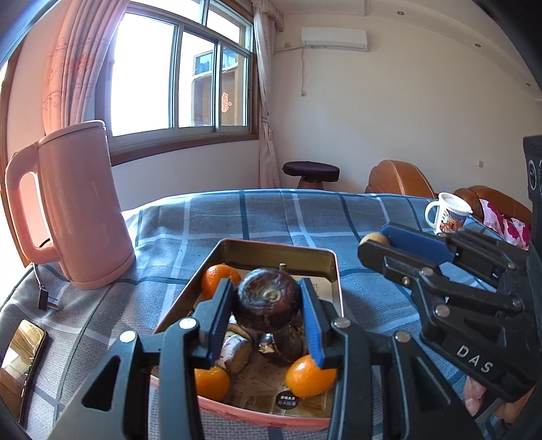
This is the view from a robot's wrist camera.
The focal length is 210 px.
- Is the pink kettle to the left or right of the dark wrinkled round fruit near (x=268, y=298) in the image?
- left
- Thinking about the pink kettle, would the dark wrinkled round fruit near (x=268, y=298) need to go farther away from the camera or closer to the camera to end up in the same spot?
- farther
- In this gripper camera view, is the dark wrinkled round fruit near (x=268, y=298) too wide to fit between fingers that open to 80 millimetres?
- no
